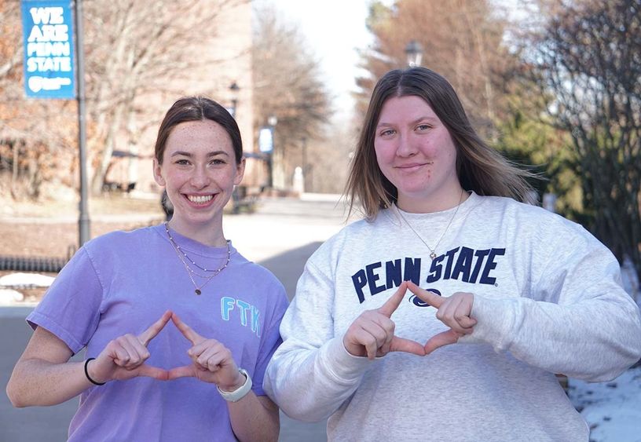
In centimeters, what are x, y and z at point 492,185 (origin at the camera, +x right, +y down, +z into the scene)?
(55, -11, 284)

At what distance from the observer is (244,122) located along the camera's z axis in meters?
50.2

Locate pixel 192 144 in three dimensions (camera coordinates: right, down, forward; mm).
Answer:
(-393, -236, 2721)

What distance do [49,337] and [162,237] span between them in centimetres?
46

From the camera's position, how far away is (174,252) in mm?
2729

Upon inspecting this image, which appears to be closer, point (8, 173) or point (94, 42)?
point (94, 42)

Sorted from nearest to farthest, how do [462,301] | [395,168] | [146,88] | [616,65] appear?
[462,301]
[395,168]
[616,65]
[146,88]

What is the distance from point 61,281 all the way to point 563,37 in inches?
352

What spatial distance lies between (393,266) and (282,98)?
51.2m

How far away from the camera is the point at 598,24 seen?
849 centimetres

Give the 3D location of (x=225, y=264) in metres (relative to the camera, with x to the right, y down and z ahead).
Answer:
(-0.30, 0.14, 2.79)

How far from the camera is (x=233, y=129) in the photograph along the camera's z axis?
2836 mm

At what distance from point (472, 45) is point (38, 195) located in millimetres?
15144

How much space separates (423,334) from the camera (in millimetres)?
2521

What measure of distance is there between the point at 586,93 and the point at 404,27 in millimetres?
33772

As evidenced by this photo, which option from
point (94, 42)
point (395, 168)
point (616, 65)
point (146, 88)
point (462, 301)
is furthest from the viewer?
point (146, 88)

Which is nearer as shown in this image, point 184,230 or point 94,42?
point 184,230

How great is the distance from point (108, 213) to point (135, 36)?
5.39 metres

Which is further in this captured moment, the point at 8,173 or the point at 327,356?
the point at 8,173

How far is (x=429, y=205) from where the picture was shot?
272cm

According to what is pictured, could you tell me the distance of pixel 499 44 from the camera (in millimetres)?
26469

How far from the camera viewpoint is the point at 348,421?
2.59 metres

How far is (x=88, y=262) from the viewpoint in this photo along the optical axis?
2.58 meters
